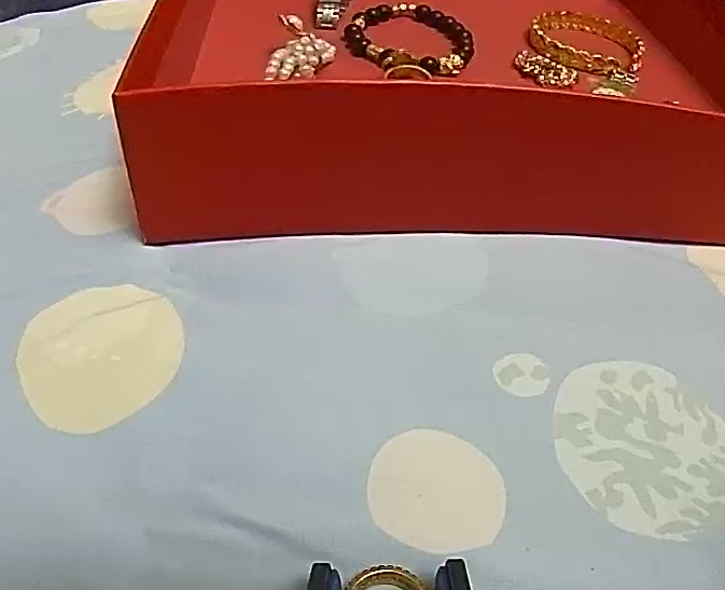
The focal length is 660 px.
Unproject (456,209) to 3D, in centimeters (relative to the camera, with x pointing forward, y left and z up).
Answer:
(18.7, -2.6, 2.4)

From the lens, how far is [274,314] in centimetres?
16.9

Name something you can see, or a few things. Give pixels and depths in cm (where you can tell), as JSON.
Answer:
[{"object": "bed", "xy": [282, 453], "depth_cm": 14.1}, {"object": "red tray", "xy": [498, 173], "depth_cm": 17.9}, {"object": "dark bead bracelet", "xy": [412, 38]}, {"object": "gold chain bracelet", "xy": [584, 38]}]

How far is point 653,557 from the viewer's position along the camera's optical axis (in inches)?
4.97

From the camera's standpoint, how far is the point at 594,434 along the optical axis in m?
0.15

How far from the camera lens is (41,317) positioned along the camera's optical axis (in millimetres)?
166

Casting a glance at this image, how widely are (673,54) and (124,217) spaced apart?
28.0cm

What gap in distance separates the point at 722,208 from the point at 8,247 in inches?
8.71

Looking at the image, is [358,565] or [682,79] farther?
[682,79]

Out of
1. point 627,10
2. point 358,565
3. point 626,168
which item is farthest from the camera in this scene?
point 627,10

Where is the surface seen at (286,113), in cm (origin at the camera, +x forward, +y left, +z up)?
(16.0, 1.9, 4.5)

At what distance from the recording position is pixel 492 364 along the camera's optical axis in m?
0.16

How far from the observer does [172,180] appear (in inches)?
6.73

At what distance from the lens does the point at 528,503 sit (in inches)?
5.31

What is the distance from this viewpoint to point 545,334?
16.9cm

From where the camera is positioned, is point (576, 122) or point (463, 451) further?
point (576, 122)

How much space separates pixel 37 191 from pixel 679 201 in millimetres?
205

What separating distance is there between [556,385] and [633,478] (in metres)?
0.03
